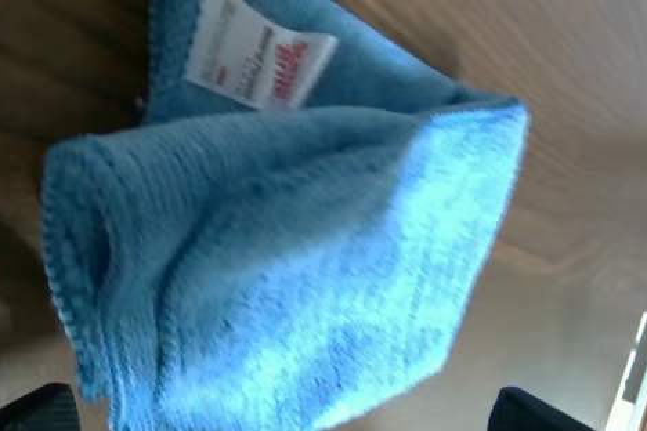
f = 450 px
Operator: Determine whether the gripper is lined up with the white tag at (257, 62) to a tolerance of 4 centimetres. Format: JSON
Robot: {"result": false}
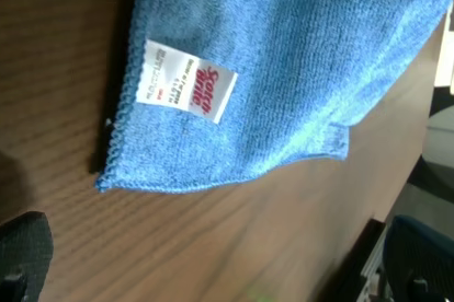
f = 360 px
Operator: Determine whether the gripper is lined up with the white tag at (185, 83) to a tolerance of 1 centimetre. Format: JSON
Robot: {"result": false}
